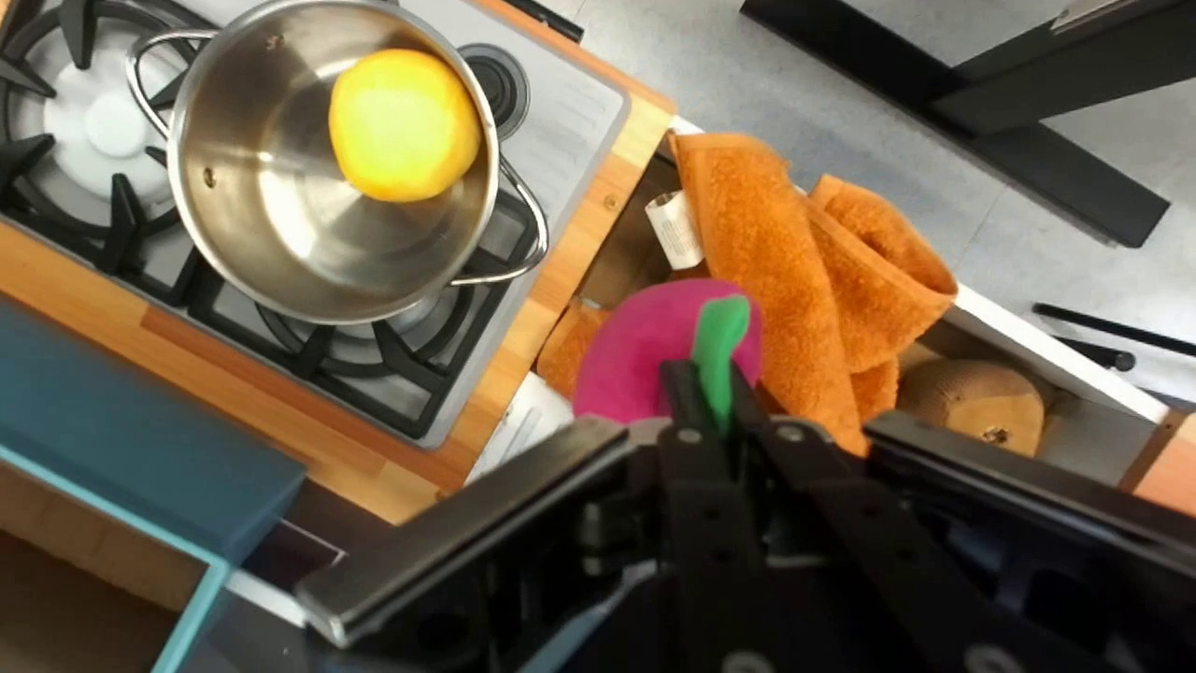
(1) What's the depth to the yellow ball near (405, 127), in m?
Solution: It's 0.264 m away.
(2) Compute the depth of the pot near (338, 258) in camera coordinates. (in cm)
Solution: It's about 32.5 cm away.
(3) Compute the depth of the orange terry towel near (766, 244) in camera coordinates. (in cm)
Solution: About 33.4 cm.
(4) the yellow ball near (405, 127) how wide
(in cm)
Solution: Just about 6.0 cm.
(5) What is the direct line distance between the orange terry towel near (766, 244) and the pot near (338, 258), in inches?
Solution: My estimate is 8.1 in.
